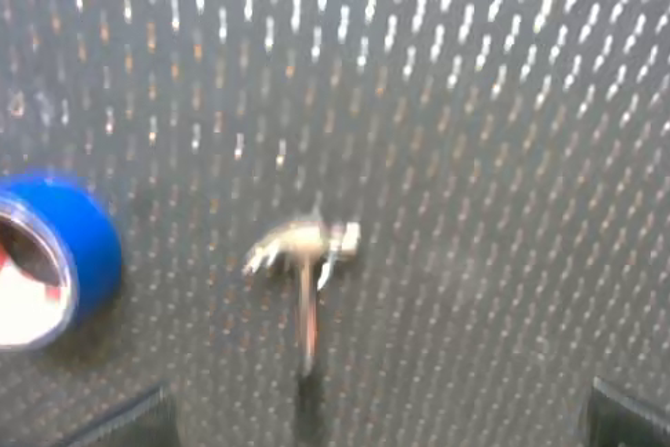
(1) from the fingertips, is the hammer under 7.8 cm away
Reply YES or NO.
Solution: NO.
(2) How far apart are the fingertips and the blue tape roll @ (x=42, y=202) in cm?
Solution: 25.4 cm.
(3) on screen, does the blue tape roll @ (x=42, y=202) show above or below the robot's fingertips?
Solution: Above.
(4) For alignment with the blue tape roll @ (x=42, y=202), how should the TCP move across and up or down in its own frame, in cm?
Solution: Left: 19.6 cm, down: 2.1 cm.
